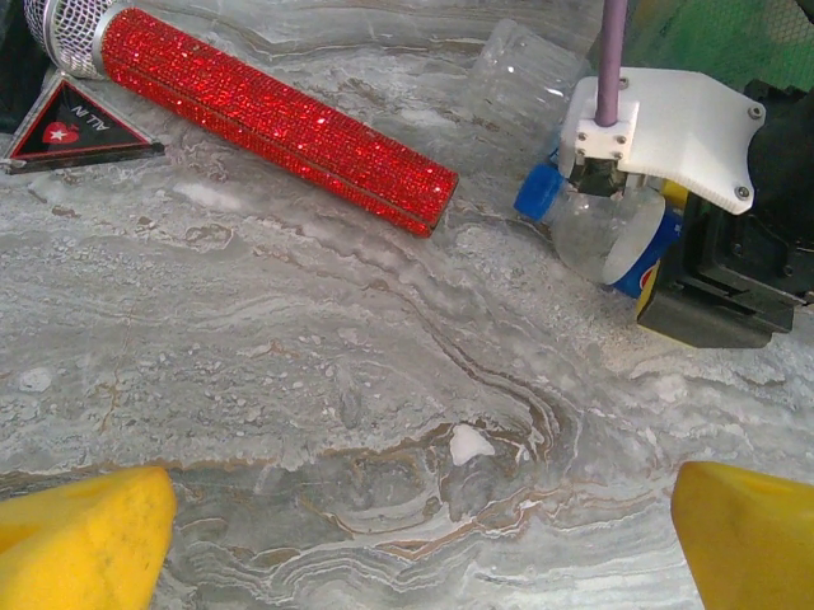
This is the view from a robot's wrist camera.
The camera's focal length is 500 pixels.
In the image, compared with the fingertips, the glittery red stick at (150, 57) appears higher.
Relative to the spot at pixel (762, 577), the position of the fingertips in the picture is higher.
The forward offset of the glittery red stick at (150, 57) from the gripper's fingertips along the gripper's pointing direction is 0.198 meters.
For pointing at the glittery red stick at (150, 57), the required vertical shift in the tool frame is up.
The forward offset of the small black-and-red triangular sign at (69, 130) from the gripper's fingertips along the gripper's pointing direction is 0.184 meters.
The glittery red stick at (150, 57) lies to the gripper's left.
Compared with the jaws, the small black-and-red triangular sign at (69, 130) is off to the left.
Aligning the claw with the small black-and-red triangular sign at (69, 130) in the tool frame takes 0.172 meters to the left and 0.045 meters up.
